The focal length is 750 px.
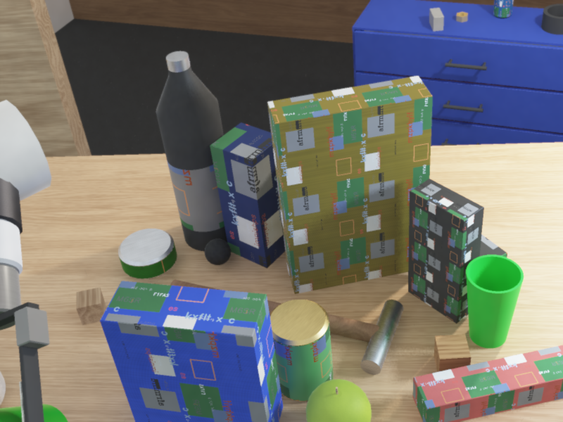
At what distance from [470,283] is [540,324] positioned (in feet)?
0.492

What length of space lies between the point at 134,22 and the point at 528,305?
3.489 metres

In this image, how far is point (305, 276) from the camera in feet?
3.474

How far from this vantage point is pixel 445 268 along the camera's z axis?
0.966m

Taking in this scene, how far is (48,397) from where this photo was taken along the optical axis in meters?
0.973

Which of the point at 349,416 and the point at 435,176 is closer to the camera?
the point at 349,416

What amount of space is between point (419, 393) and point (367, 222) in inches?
9.66

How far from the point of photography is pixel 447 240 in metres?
0.937

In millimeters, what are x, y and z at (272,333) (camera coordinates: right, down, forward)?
(-10, 143, 877)

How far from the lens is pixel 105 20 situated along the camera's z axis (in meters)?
4.174

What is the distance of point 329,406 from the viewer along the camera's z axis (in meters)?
0.841

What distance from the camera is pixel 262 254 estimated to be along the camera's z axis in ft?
3.643

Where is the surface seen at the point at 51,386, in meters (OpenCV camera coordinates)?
(-0.301, 0.230, 0.986)

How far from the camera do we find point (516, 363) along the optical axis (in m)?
0.896

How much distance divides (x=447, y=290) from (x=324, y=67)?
265.6cm

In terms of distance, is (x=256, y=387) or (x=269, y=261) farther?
(x=269, y=261)

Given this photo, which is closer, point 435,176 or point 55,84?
point 435,176
